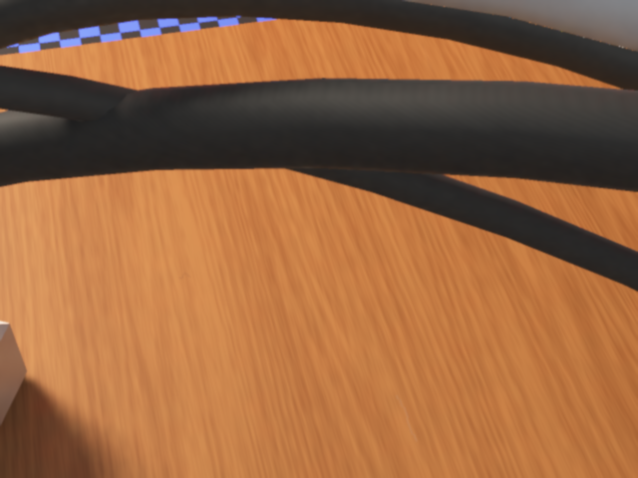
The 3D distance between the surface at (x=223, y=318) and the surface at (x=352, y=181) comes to 24.6 cm.
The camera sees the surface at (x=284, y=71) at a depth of 47.0 cm.
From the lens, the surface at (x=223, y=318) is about 37.7 cm away.
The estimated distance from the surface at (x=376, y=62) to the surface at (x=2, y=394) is 24.5 cm.
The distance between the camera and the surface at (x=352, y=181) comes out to 13.9 cm.
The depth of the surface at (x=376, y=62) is 47.7 cm.
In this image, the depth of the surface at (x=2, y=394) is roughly 33.8 cm.
